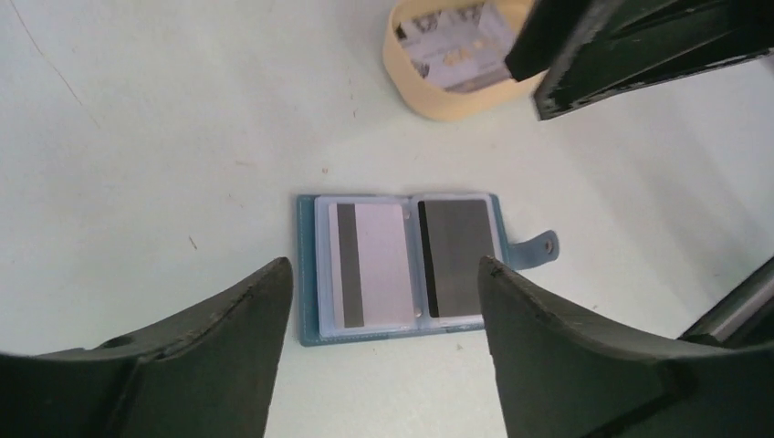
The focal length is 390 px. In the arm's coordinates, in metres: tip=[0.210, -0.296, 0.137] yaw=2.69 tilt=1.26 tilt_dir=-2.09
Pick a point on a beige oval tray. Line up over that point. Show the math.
Beige oval tray: at (442, 105)
Where the gripper would land: (349, 310)
Offset right in the image ≈ 0.064 m
Offset up in the image ≈ 0.156 m
Image right, in the arm's axes = (cos(yaw), sin(yaw)) = (cos(2.69), sin(2.69)) = (-0.900, 0.436)
Image up, in the arm's axes = (-sin(yaw), cos(yaw)) = (-0.436, -0.900)
Move = offset right · image right + offset up · image up = 0.064 · (-0.900, 0.436) + 0.156 · (-0.436, -0.900) = (-0.126, -0.112) m
Goal = tip + move = (0.210, -0.296) + (-0.126, -0.112) = (0.084, -0.408) m
Length of the move = √((-0.126)² + (-0.112)²) = 0.169 m
Lined up to begin with (within 0.02 m)? 0.169 ≥ 0.02, so no
